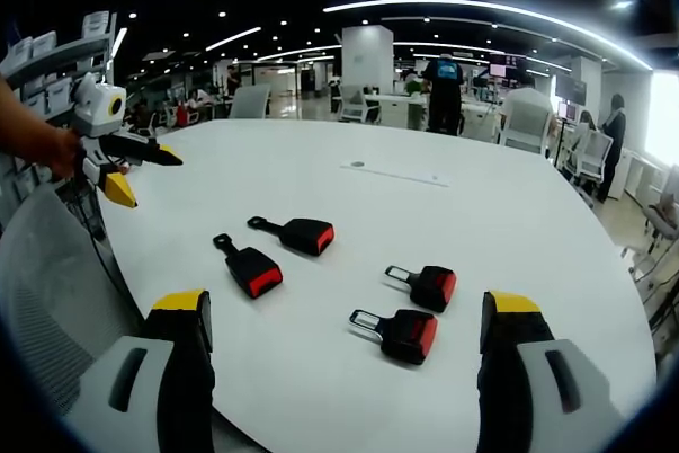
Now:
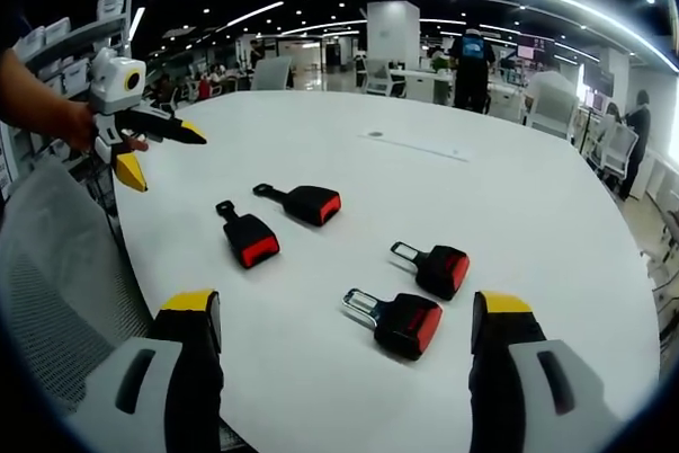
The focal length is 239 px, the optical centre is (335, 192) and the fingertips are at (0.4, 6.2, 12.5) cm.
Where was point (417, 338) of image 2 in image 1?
[420, 345]
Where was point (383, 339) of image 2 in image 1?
[389, 350]
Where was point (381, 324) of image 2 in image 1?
[386, 337]
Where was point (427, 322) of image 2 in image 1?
[426, 332]
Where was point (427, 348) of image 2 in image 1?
[428, 355]
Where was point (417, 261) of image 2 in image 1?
[409, 281]
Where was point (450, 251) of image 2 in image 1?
[439, 270]
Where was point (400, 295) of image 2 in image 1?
[399, 311]
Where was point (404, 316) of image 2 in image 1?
[405, 328]
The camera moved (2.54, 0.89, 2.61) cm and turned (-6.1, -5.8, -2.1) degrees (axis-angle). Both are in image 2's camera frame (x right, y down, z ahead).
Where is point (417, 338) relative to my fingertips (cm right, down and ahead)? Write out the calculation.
Match in image 1: (420, 345)
Lens distortion: too large to triangulate
Depth ≈ 15.2 cm
Right of the camera ≈ 6.3 cm
Down from the camera ≈ 11.4 cm
Offset = (right, down, depth) - fingertips = (6.3, 11.4, 15.2) - (0.4, 6.2, 12.5) = (5.9, 5.2, 2.7) cm
If I closed now, would that point be between the fingertips? no
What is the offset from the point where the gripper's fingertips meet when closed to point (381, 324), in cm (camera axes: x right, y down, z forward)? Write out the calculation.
Match in image 1: (386, 337)
Lens distortion: too large to triangulate
Depth ≈ 17.4 cm
Right of the camera ≈ 3.8 cm
Down from the camera ≈ 11.0 cm
Offset = (right, down, depth) - fingertips = (3.8, 11.0, 17.4) - (0.4, 6.2, 12.5) = (3.4, 4.8, 4.9) cm
If I closed now, would that point be between the fingertips? no
